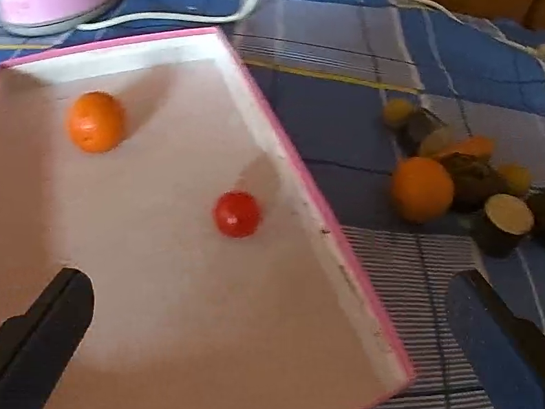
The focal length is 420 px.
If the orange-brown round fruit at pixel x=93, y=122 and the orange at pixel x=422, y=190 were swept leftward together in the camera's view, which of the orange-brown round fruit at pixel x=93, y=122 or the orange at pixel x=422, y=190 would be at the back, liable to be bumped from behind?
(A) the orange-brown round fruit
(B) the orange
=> B
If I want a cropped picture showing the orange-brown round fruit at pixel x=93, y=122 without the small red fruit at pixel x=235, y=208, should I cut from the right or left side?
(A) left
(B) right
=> B
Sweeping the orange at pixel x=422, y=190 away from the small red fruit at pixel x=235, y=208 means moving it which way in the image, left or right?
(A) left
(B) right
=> B
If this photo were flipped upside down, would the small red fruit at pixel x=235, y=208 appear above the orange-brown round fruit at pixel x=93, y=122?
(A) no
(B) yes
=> B
